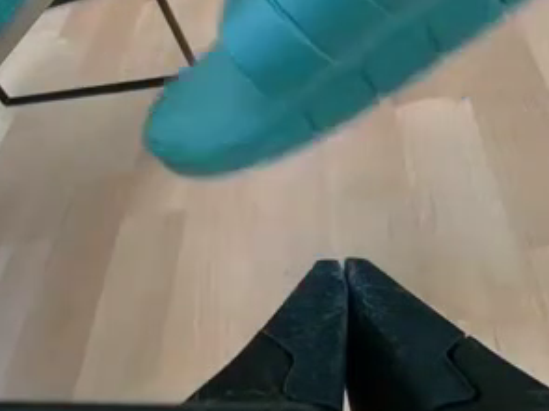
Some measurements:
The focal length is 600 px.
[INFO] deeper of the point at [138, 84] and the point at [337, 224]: the point at [138, 84]
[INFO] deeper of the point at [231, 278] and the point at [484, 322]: the point at [231, 278]
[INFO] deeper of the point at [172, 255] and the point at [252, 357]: the point at [172, 255]
